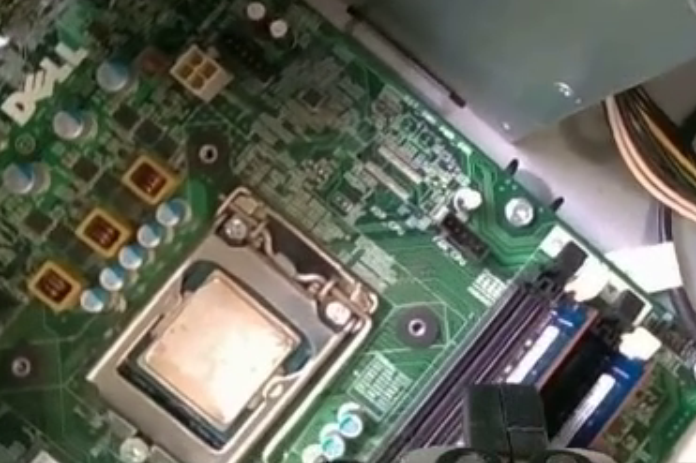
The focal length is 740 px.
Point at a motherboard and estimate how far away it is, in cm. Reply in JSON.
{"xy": [169, 257], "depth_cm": 19.7}
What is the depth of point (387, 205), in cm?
20.7
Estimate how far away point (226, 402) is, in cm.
19.6
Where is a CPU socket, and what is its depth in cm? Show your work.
Position in the image: (216, 370)
Edge pixels: (156, 445), (315, 245)
Size in pixels = √((315 − 156)² + (445 − 245)²) = 256 px
Real size ≈ 6.7 cm
Distance = focal length × real size ÷ size in pixels = 740 × 6.7 ÷ 256 = 19.4 cm
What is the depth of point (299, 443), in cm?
20.3
